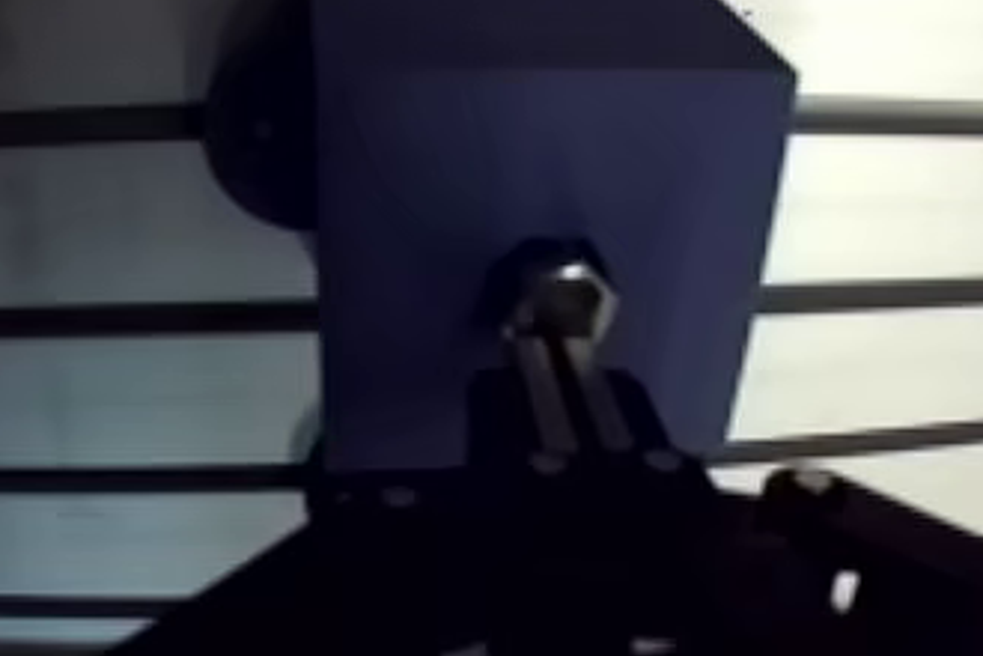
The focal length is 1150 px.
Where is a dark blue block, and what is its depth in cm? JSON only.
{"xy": [552, 93], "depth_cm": 16.6}
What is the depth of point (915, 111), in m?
0.251
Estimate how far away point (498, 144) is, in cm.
17.0
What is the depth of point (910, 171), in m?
0.253
